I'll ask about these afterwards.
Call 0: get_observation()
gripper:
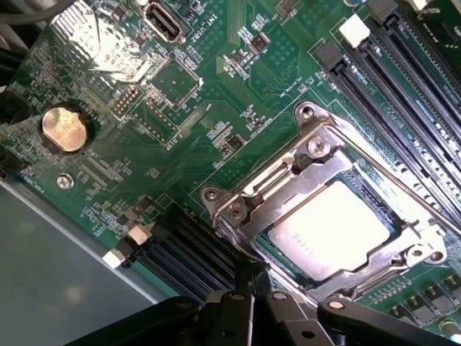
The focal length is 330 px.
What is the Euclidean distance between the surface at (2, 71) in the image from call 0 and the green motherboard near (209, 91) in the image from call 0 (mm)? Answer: Around 92 mm
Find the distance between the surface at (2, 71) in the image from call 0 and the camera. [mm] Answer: Around 140 mm
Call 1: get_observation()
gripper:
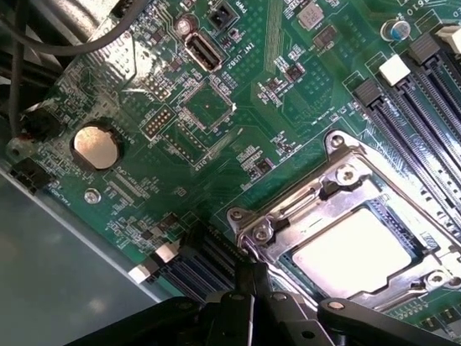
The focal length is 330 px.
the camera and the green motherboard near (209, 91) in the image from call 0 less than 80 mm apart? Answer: No
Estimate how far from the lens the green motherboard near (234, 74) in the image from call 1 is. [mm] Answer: Around 130 mm
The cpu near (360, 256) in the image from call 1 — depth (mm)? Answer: Around 151 mm
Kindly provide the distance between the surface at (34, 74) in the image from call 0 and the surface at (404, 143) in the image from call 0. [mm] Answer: Around 157 mm
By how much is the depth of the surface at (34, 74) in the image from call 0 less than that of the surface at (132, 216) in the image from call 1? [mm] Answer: 26 mm
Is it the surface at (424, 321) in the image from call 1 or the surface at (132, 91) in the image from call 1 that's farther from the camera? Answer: The surface at (424, 321) in the image from call 1
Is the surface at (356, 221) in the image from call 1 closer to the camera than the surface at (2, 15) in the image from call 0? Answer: No
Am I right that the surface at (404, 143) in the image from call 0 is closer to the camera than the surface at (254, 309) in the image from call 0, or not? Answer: No
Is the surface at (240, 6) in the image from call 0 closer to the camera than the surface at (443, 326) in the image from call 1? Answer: Yes
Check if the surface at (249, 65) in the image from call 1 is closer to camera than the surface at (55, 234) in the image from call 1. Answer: Yes
